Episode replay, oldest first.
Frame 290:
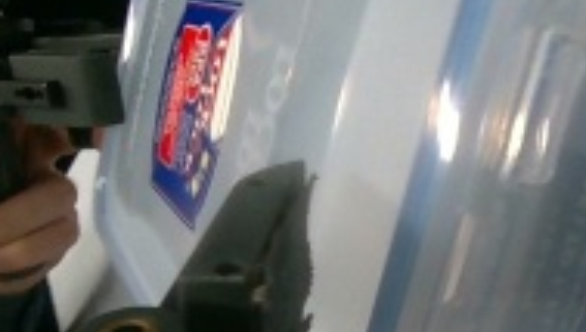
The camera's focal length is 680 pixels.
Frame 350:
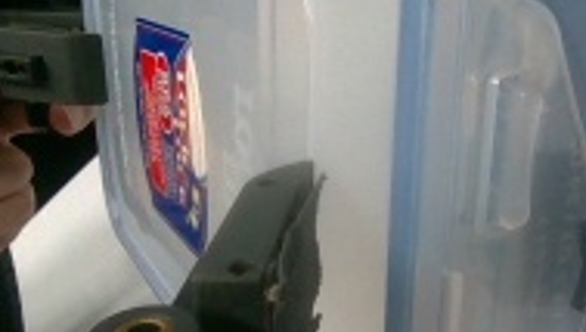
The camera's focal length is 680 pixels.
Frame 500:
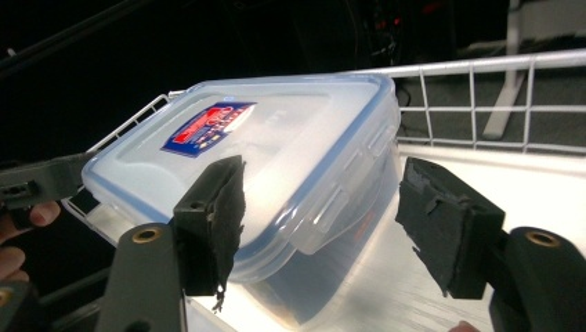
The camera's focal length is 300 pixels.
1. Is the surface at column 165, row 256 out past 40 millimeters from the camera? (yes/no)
yes
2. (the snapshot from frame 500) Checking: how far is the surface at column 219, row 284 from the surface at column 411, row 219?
Somewhere around 61 millimeters.
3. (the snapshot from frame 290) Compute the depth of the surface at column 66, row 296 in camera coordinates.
Depth: 462 millimeters.
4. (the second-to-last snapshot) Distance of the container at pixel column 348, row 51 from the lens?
The depth is 95 millimeters.
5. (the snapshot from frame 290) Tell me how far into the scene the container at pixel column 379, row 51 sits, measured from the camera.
The container at pixel column 379, row 51 sits about 93 millimeters away.
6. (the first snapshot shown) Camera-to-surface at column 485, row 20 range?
The camera is 74 millimeters from the surface at column 485, row 20.
